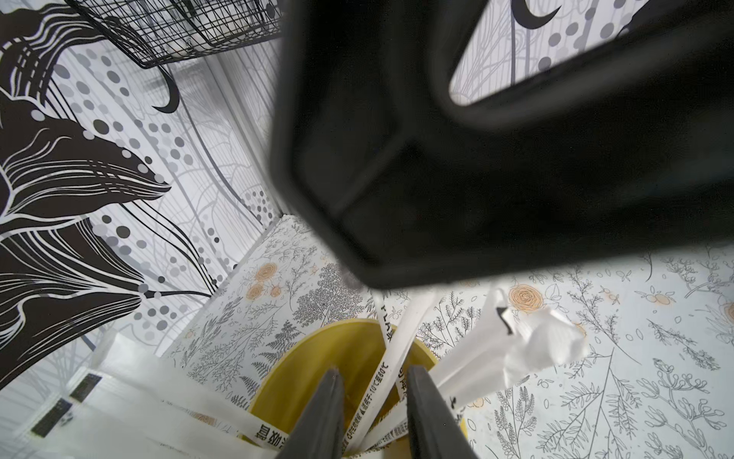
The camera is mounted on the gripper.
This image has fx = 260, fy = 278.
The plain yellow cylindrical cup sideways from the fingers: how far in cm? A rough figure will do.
Left by 2 cm.
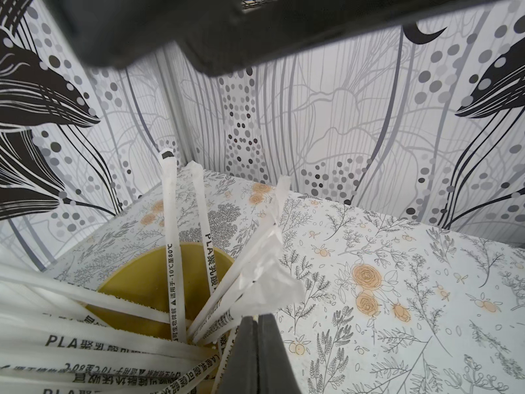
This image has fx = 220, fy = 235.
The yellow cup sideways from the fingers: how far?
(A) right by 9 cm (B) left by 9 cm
(B) left by 9 cm
